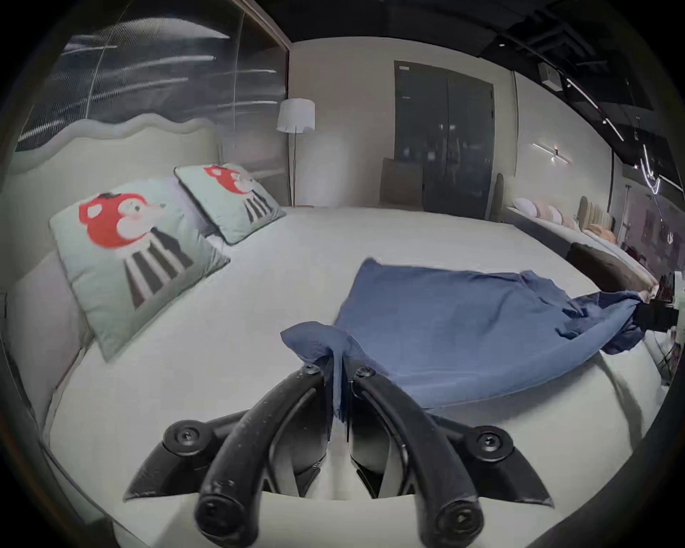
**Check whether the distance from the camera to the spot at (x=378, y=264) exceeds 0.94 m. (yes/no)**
No

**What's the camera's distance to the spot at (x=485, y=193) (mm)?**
Roughly 2306 mm from the viewpoint.

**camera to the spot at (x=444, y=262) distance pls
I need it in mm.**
The camera is 513 mm from the spot at (x=444, y=262).

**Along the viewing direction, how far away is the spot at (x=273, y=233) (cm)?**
Looks like 72.3 cm.

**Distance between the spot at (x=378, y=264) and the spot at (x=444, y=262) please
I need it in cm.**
Best guess: 19.3 cm.

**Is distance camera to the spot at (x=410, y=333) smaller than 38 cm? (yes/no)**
Yes

